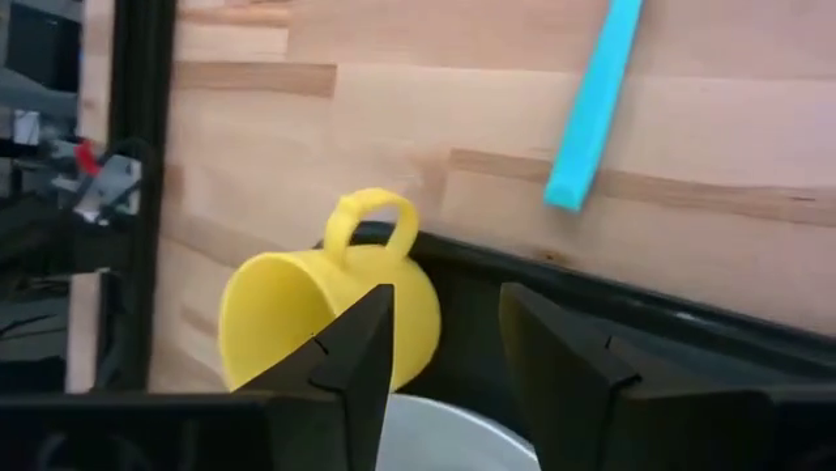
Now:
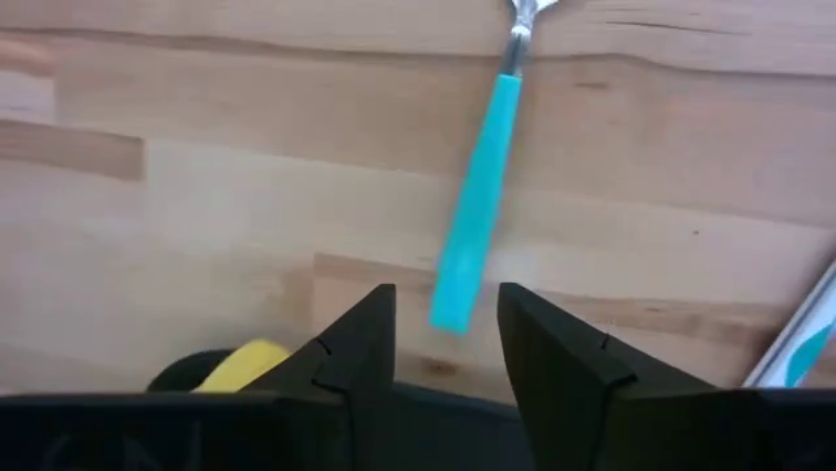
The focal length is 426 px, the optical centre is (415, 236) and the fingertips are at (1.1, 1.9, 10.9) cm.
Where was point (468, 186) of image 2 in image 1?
[588, 80]
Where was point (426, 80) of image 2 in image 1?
out of view
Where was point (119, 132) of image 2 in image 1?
[323, 62]
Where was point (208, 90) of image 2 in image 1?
[389, 21]
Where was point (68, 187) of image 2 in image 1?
[284, 107]
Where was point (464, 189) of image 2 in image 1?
[584, 83]
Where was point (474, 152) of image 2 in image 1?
[596, 48]
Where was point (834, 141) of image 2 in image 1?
out of view
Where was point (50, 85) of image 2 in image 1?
[286, 33]
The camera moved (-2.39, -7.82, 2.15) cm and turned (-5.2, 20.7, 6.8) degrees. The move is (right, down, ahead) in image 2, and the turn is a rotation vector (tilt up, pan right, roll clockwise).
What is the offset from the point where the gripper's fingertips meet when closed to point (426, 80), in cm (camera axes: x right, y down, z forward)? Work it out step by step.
Match in image 1: out of view, so can't triangulate
Depth by eye: about 18.4 cm
Right of the camera = (x - centre x) * depth / focal length = (426 - 415) * 18.4 / 426 = 0.5 cm
Down from the camera = (y - centre y) * depth / focal length = (80 - 236) * 18.4 / 426 = -6.7 cm
Offset = (right, down, depth) - fingertips = (0.5, -6.7, 18.4) - (1.1, 1.9, 10.9) = (-0.6, -8.6, 7.5) cm
Between the fingers? no
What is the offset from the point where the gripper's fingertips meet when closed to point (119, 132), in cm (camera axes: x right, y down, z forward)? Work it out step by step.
Match in image 1: (323, 62)
Lens distortion: small
Without the rotation = (323, 62) rotated by (5.2, -20.7, -6.8) degrees = (101, 4)
Disparity in y = 4 - 132 = -128 px
Pixels from centre = 4 - 236 = -232 px
Depth = (focal length * move down - pixels from centre * move ahead) / disparity = (426 * (-7.82) - (-232) * 2.15) / (-128) = (-3331.32 - (-498.8)) / (-128) = -2832.52 / (-128) = 22.1 cm
Right of the camera: about -15.6 cm
Down from the camera: about -5.4 cm
Offset = (right, down, depth) - fingertips = (-15.6, -5.4, 22.1) - (1.1, 1.9, 10.9) = (-16.7, -7.3, 11.2) cm
Between the fingers? no
